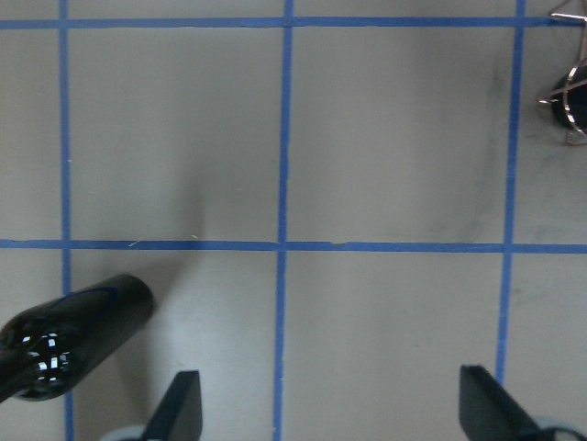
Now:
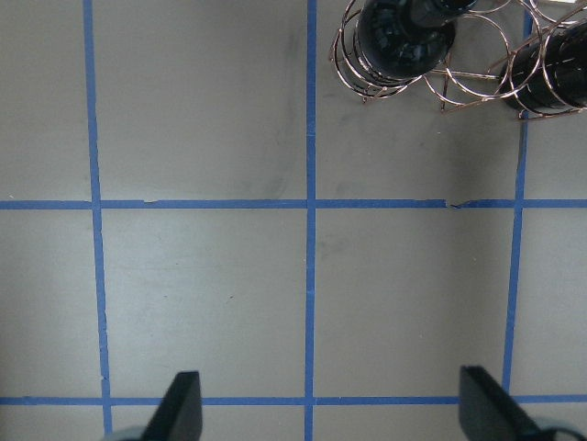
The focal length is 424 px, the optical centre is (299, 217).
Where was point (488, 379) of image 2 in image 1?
on the gripper
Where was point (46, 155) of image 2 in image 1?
[233, 195]
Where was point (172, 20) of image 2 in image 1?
[372, 59]
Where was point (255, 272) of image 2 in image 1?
[444, 319]
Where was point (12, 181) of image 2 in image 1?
[196, 220]
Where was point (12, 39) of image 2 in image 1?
[206, 77]
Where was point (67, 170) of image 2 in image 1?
[254, 210]
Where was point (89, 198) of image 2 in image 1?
[275, 240]
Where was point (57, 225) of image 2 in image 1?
[240, 266]
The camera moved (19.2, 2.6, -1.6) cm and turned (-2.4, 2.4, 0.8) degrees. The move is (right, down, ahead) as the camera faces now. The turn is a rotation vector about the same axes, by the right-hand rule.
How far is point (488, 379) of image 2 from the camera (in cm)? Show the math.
In image 1: it moves with the camera, so can't triangulate
Estimated depth ≈ 13.2 cm
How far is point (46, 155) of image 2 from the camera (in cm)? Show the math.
In image 1: (233, 195)
Lens distortion: small
Without the rotation = (233, 195) rotated by (2.4, -2.4, -0.8) degrees = (214, 178)
Shift in x = 214 − 46 = 168 px
Pixels from centre = 214 − 299 = -85 px
Depth = (focal length × move right − pixels from centre × move ahead) ÷ shift = (424 × 19.2 − (-85) × (-1.6)) ÷ 168 = (8140.8 − 136) ÷ 168 = 8004.8 ÷ 168 = 47.6 cm
